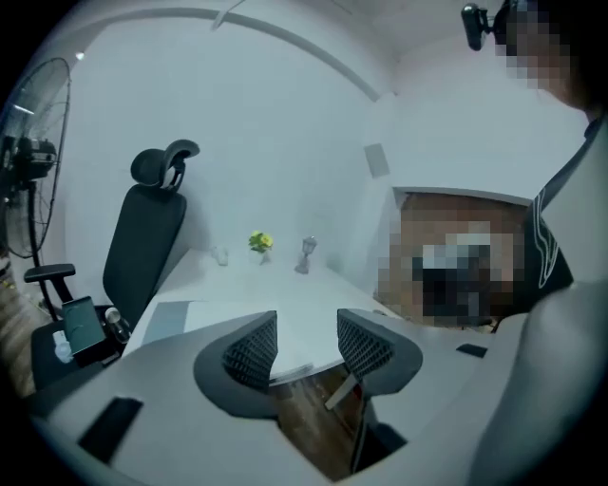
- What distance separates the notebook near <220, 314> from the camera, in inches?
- 10.9 in from the camera.
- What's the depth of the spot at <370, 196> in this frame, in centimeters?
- 92.3 cm from the camera.
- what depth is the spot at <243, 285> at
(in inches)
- Its depth is about 17.2 in.
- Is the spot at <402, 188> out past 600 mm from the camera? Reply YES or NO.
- YES
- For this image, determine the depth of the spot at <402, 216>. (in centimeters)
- Approximately 90.0 cm.
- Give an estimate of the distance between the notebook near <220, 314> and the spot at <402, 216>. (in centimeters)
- About 113.6 cm, straight-line.
